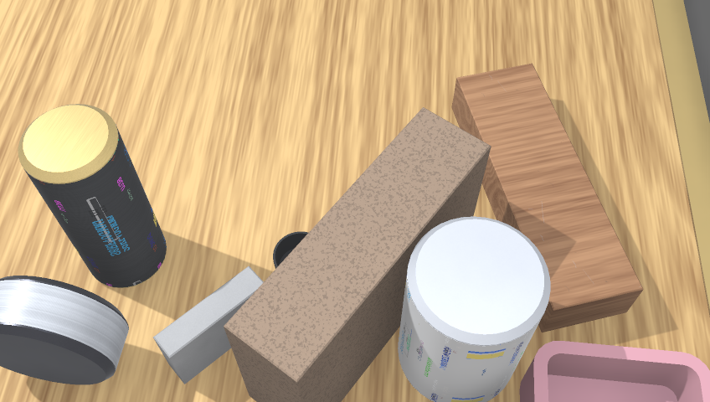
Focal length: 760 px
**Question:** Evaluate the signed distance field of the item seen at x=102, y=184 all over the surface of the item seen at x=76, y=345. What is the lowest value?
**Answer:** 3.2 centimeters.

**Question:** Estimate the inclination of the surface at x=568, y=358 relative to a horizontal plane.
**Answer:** 89°.

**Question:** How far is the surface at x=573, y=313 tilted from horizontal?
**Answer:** 90°.

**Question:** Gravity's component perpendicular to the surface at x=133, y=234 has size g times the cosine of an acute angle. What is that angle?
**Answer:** 90°.

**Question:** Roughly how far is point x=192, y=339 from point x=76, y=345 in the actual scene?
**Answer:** 6.3 centimeters.

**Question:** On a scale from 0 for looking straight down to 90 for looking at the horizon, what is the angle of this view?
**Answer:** 32°.

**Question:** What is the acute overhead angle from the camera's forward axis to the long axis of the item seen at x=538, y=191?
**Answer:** 14°.

